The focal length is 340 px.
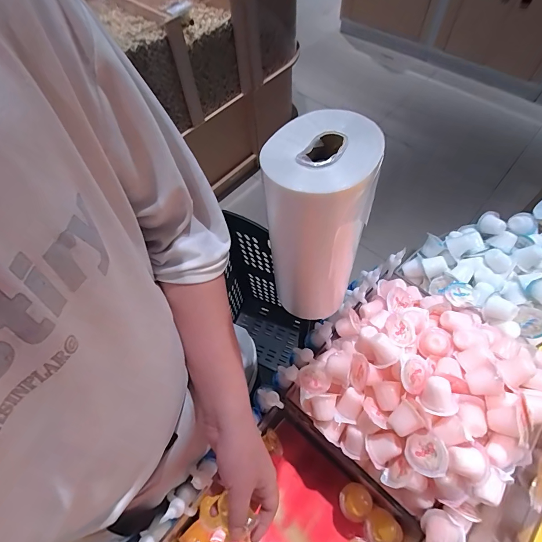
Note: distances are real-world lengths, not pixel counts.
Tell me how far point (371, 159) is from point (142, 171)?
0.670ft

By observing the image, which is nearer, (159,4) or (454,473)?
(454,473)

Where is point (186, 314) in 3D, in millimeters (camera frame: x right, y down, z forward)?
(-96, 50, 382)

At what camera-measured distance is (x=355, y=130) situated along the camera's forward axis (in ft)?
0.97

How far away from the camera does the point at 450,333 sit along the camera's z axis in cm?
50.3

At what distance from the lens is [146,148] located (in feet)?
0.99

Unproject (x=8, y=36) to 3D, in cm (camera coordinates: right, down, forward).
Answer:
(-14.9, -13.3, 19.1)

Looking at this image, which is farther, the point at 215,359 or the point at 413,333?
the point at 413,333

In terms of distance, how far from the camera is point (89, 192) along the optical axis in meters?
0.24

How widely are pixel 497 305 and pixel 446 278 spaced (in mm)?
87

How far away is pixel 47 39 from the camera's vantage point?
0.21 m

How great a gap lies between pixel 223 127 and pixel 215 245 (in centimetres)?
155.2

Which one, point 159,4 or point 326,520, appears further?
point 159,4

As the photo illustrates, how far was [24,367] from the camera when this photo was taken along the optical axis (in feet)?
0.70

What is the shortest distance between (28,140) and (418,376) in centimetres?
48.1

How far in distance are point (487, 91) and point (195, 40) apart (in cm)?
205.3

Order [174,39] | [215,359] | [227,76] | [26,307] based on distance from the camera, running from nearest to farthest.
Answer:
[26,307]
[215,359]
[174,39]
[227,76]

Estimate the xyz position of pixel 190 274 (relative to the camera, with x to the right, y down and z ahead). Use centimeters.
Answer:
(-9.0, 0.4, 37.3)

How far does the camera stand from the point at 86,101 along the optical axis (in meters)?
0.24

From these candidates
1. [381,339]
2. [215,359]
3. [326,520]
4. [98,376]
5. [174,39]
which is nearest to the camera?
[98,376]

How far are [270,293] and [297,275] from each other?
1023 millimetres

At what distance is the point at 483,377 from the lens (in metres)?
0.42

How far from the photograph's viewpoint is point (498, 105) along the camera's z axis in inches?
89.40
